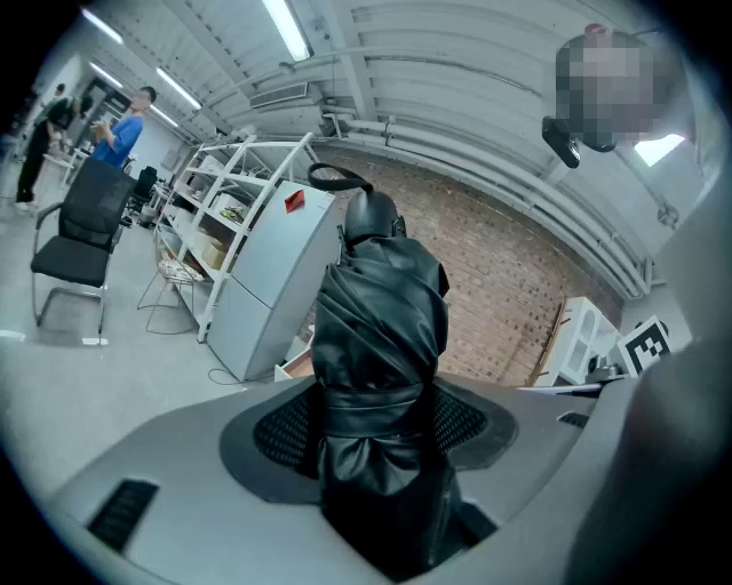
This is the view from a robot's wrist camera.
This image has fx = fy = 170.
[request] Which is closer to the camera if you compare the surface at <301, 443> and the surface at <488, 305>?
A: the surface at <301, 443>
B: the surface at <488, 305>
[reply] A
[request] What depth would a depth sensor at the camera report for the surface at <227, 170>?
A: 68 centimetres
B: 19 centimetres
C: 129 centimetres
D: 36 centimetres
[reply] C
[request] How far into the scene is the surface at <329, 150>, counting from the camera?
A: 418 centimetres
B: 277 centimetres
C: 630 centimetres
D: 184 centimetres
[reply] D
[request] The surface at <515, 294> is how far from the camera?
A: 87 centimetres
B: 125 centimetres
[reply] B
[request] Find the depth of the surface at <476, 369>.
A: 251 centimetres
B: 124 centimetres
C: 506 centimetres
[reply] B
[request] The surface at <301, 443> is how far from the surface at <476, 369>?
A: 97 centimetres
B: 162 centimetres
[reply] B
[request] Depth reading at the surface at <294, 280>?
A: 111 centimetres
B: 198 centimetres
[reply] A
